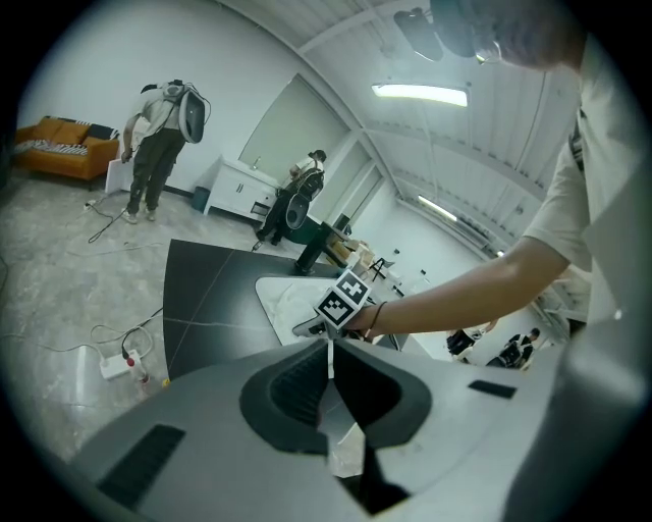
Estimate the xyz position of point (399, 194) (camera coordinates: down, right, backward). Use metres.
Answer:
(-2.287, 2.407, -4.671)

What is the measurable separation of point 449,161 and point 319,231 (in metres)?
3.131

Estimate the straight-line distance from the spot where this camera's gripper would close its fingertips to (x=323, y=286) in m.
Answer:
0.449

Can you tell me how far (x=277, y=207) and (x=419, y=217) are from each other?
14.275 ft

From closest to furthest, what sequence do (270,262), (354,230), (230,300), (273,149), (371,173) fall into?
(230,300) → (270,262) → (273,149) → (371,173) → (354,230)

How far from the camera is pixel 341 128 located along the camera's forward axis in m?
2.618

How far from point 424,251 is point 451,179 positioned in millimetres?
2338

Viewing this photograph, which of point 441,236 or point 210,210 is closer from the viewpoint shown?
point 210,210

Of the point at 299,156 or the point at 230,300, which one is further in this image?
the point at 299,156

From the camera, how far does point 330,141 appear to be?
270.1 centimetres

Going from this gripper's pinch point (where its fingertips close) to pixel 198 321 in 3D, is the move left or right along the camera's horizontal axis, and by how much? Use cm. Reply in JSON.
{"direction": "left", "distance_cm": 21.3}

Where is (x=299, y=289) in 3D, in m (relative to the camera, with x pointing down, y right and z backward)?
(0.081, -0.088, -0.455)

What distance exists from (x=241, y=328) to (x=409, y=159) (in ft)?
13.520

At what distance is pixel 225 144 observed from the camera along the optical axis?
1.689m

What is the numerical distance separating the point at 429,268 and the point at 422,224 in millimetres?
1382

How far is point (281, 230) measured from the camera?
2292mm

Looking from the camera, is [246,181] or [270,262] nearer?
[270,262]

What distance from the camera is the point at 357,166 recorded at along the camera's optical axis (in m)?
3.456

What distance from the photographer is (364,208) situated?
14.253 ft

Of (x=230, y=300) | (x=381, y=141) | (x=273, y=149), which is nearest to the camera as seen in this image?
(x=230, y=300)

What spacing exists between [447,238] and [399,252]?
1.536m

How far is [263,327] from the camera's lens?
0.881 ft

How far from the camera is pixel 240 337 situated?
0.222 metres

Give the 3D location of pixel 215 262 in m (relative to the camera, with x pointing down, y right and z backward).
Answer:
(0.001, -0.265, -0.315)

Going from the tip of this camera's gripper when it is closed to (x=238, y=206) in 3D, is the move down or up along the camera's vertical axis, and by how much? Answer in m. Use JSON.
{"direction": "up", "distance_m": 0.879}

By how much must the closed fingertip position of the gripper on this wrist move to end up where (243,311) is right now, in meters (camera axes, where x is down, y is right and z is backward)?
(0.042, -0.171, -0.159)

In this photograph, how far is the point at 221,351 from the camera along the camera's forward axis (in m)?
0.183
